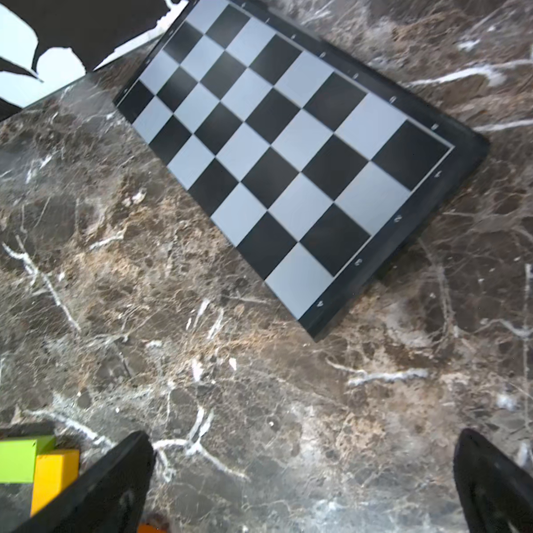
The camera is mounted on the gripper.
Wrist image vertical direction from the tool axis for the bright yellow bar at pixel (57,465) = Down
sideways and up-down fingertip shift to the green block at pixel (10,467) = Left: 241mm, down: 157mm
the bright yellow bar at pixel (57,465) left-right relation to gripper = Left
